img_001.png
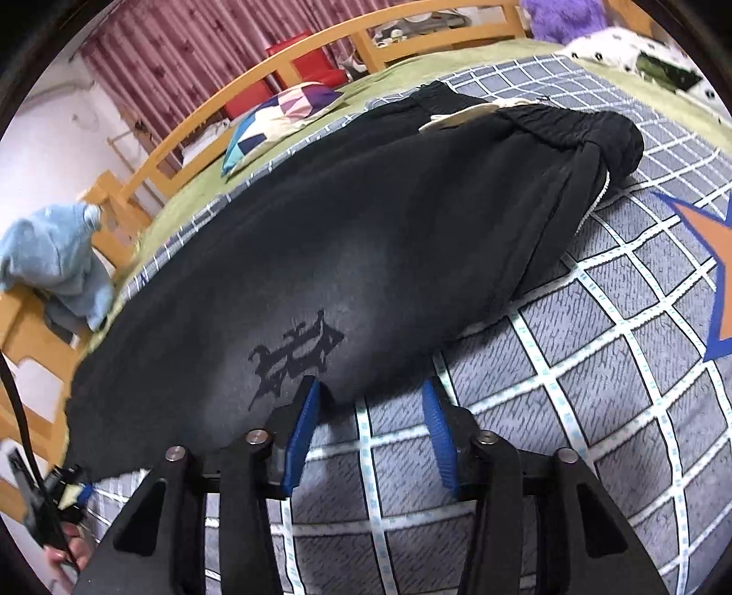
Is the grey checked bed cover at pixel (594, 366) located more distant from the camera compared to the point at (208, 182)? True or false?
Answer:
false
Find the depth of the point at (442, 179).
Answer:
6.3 inches
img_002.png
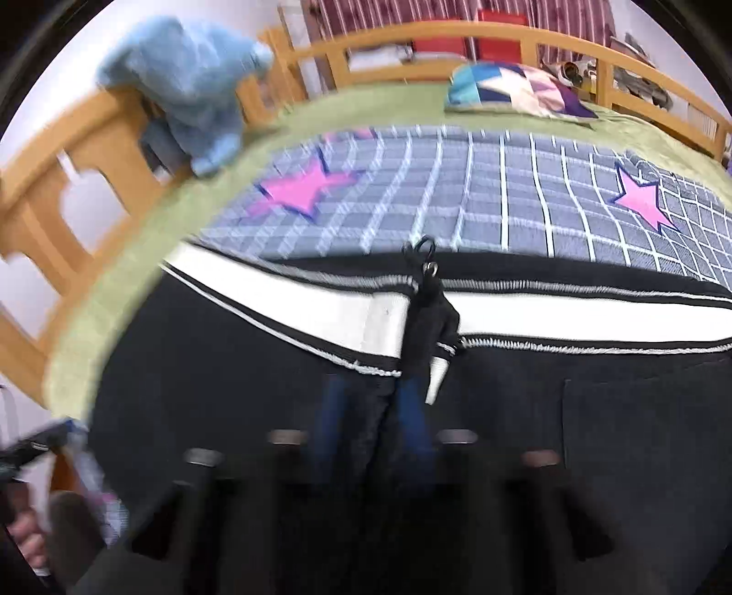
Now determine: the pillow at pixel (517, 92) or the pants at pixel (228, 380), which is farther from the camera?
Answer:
the pillow
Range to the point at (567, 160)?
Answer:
10.3 inches
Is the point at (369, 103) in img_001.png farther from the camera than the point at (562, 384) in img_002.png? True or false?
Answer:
true
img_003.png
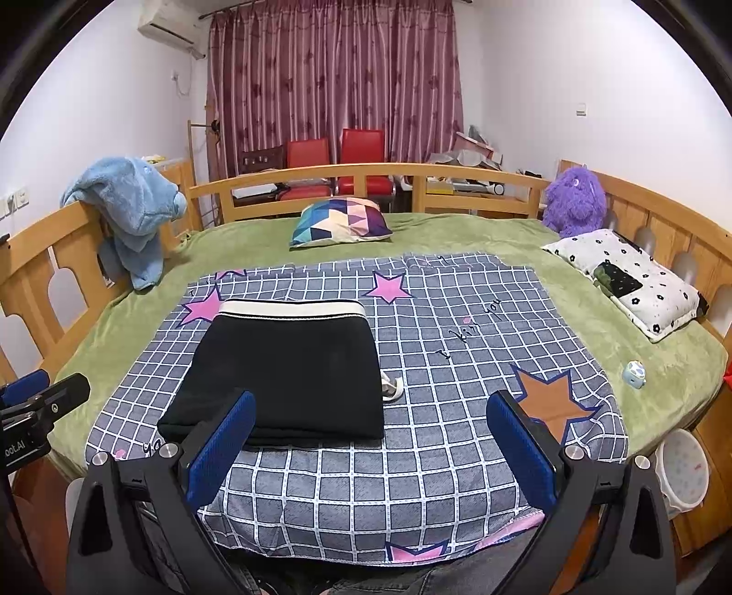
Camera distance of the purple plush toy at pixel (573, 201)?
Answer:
38.4 inches
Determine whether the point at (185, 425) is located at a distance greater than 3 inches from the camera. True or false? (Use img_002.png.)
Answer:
true
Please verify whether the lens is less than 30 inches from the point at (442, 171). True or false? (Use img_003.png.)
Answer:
false
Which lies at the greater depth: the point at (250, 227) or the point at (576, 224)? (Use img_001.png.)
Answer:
the point at (250, 227)
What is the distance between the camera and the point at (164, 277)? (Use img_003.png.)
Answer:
32.1 inches
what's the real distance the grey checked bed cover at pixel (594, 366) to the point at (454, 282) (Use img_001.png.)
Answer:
3.0 inches
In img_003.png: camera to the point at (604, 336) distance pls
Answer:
20.0 inches
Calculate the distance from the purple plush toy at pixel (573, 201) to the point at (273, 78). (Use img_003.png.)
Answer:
98.5 inches
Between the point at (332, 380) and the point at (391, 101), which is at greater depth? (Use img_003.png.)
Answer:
the point at (391, 101)
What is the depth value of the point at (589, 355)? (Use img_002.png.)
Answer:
5.1 inches
